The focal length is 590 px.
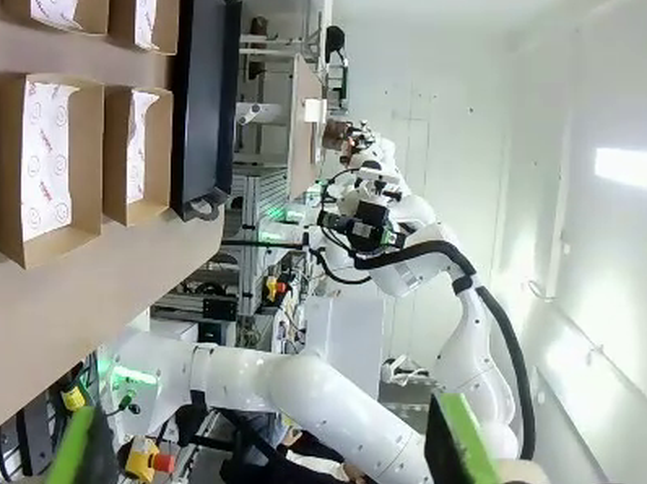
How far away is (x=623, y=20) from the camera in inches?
124.07

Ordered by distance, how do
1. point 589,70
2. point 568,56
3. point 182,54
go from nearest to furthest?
point 182,54
point 589,70
point 568,56

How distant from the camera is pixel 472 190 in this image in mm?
5115

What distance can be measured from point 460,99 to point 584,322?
7.563 ft

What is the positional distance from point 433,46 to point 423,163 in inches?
40.63

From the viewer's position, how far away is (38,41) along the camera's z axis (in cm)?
42.0

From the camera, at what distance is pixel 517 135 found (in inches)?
190.74

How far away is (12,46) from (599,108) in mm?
3762

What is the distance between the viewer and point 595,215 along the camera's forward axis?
3466mm

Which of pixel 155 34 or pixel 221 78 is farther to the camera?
pixel 221 78

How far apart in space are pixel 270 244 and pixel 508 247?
3.031m

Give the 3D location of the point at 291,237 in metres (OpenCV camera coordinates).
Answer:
(-0.151, -0.019, 2.814)

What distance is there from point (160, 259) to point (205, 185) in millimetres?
220

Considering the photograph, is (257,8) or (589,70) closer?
(589,70)

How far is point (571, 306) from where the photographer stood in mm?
3684

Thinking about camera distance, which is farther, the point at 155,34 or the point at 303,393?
the point at 303,393

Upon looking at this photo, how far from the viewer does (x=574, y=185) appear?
148.84 inches

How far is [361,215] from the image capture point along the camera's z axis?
101.8 centimetres

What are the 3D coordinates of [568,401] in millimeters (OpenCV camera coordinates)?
(1613, 1052, 3550)

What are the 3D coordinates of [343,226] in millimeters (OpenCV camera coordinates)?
(36, -27, 1022)

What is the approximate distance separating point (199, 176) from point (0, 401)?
1.809ft

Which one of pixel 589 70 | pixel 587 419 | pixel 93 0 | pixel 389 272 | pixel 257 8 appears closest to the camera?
pixel 93 0

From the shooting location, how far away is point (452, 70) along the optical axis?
4844mm
